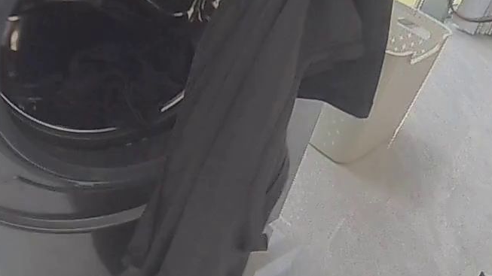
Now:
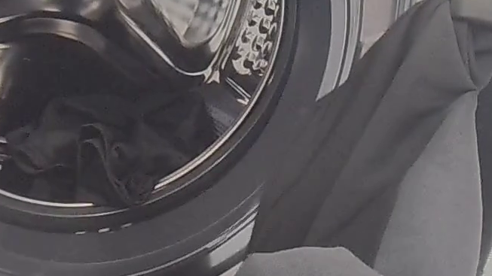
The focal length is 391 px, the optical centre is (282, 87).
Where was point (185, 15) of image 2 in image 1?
out of view
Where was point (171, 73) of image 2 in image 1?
[160, 15]
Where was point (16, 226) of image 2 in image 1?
[72, 149]
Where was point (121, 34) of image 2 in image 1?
out of view
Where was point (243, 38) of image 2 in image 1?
out of view
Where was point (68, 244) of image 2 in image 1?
[108, 156]
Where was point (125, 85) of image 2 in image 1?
[125, 32]
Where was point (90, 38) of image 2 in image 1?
out of view
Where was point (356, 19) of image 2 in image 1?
out of view
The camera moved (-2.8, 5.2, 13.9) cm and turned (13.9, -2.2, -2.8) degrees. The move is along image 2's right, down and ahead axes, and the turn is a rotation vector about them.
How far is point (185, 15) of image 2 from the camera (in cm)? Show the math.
In image 1: out of view, so can't triangulate
Depth: about 54.7 cm
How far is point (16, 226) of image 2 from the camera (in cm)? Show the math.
In image 1: (72, 149)
Lens distortion: too large to triangulate
Depth: about 25.4 cm
